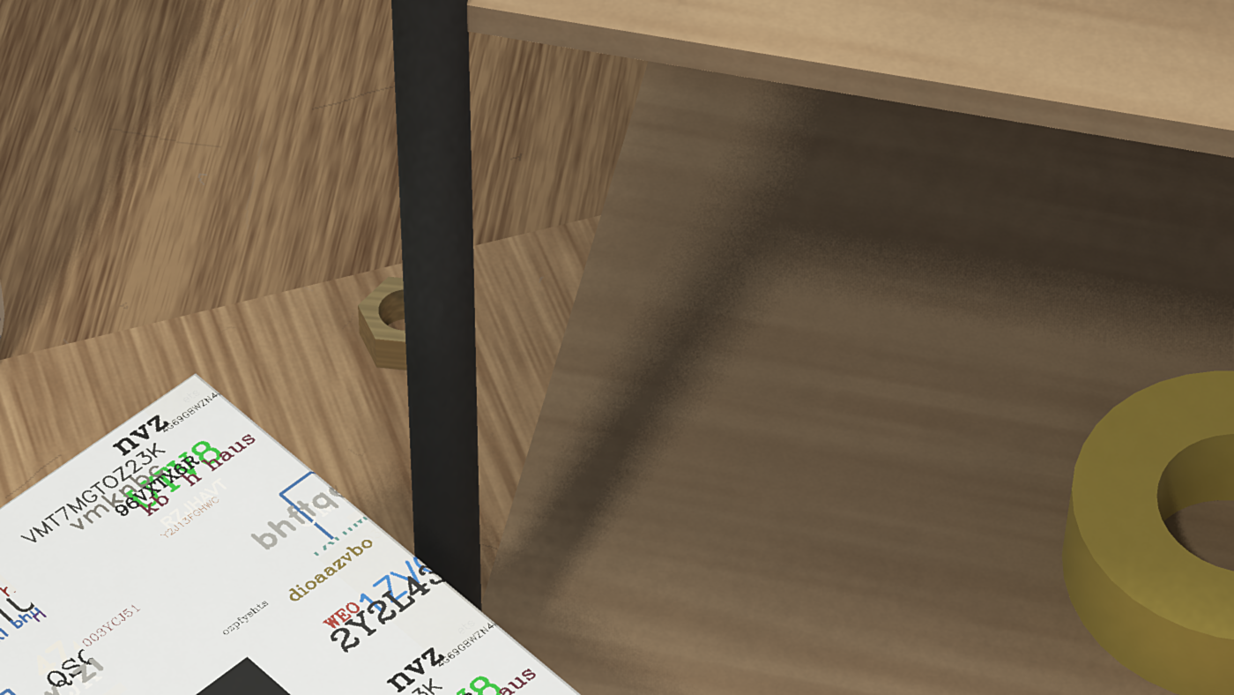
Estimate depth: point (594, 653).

about 722 mm

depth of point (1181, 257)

about 787 mm

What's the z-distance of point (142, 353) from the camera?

about 774 mm

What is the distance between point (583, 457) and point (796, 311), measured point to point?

about 55 mm

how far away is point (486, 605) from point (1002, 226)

about 137 mm

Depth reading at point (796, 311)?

about 776 mm

